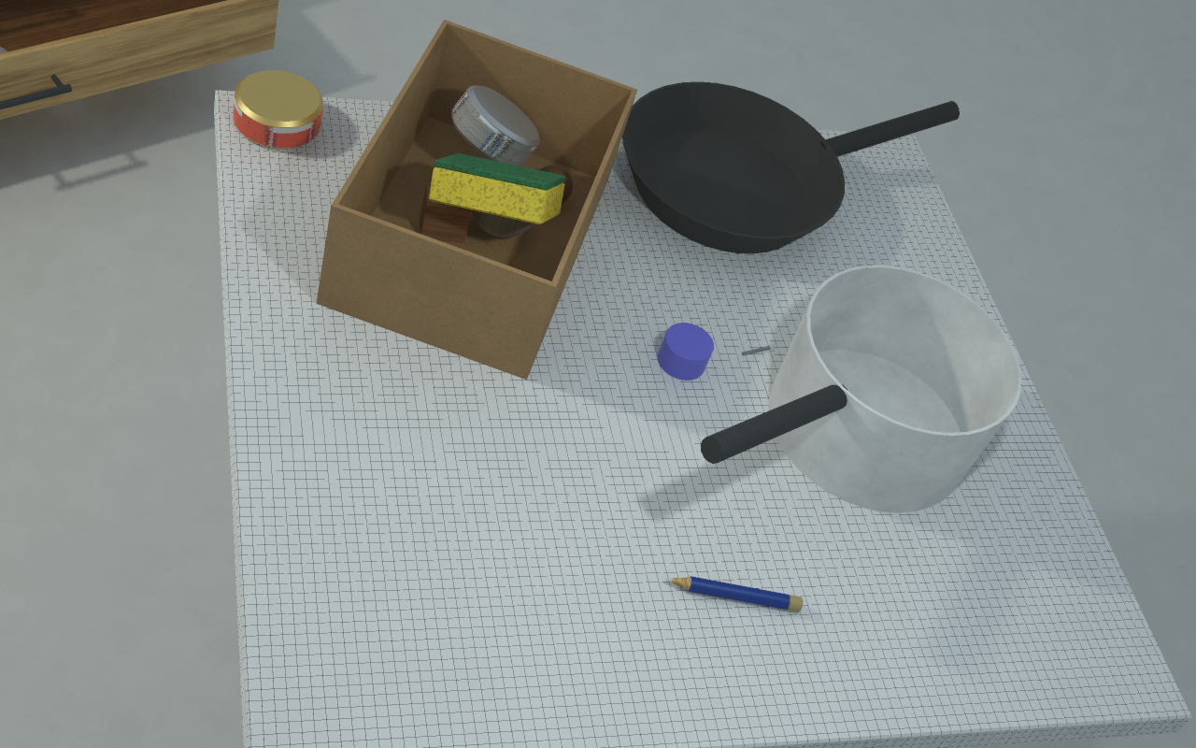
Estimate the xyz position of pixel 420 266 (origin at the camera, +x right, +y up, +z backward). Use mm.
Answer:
(-152, 92, -1302)

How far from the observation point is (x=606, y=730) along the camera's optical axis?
3.782 feet

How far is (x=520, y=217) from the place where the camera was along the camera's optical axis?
1.355m

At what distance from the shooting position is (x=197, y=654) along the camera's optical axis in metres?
1.833

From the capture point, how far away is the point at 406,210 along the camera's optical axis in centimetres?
146.9

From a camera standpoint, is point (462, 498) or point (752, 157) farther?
point (752, 157)

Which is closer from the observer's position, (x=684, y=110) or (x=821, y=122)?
(x=684, y=110)

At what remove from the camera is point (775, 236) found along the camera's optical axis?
157.4 centimetres

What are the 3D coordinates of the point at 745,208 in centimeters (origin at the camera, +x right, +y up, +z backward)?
(15.3, 17.3, -159.2)

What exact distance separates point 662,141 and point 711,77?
4.174 feet

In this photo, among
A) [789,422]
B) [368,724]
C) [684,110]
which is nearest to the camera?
[368,724]

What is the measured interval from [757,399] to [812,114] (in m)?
1.546

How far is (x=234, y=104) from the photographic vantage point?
1.483 metres

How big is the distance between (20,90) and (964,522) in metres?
1.464

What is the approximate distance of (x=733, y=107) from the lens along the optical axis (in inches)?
65.47

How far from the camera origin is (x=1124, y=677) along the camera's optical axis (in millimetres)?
1306

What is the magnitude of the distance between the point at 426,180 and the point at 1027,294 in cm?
147.3
